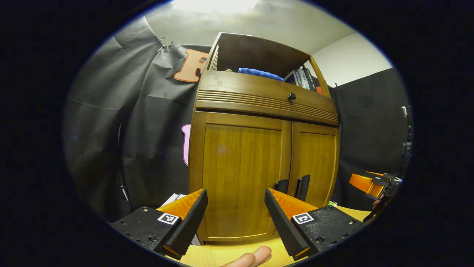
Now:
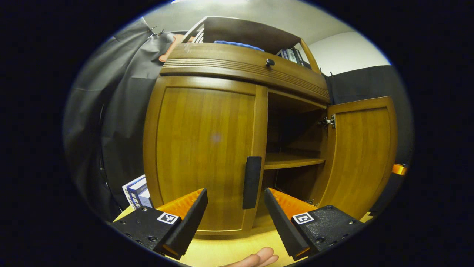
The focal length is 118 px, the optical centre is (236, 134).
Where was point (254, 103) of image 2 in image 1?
[281, 137]
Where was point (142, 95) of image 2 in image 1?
[162, 116]
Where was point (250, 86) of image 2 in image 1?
[277, 121]
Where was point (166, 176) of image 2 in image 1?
[211, 199]
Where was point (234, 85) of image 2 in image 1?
[265, 122]
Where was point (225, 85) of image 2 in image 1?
[257, 122]
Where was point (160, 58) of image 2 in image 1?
[176, 76]
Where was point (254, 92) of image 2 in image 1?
[281, 127]
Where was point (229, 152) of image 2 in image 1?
[263, 177]
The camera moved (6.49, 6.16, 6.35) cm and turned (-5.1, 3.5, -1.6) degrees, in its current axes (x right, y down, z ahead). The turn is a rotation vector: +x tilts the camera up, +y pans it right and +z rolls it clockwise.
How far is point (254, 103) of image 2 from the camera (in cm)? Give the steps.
In image 1: (281, 137)
Lens distortion: too large to triangulate
Estimated depth: about 25.7 cm
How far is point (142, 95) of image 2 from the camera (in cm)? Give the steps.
In image 1: (162, 116)
Lens distortion: too large to triangulate
Estimated depth: about 43.1 cm
